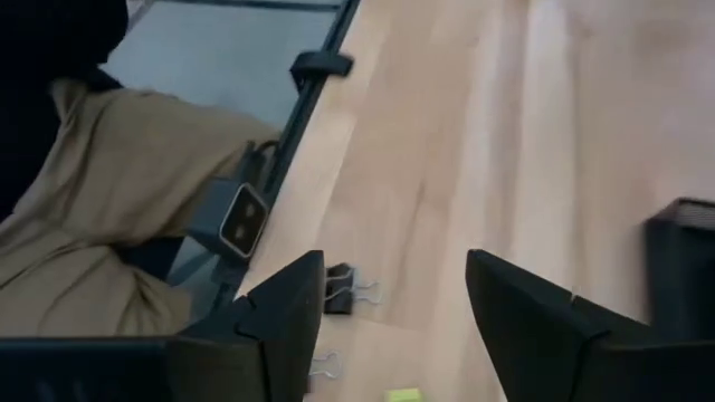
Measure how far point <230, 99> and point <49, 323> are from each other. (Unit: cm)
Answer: Roughly 99.9 centimetres.
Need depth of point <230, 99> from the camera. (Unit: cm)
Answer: 131.8 centimetres or so.
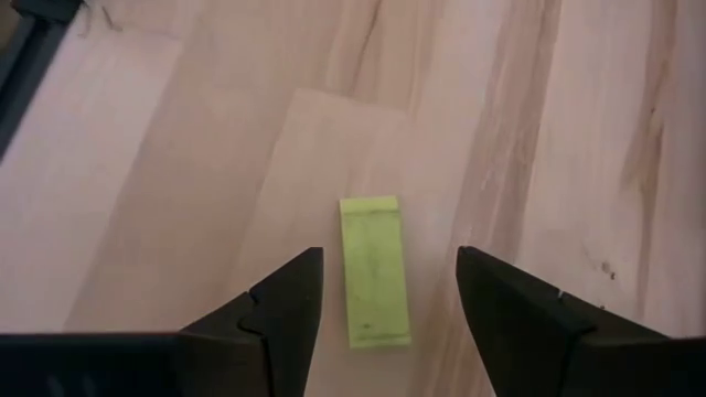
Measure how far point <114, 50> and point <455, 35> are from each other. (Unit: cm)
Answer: Roughly 13.0 centimetres.
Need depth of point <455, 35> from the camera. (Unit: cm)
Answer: 14.0 centimetres or so.
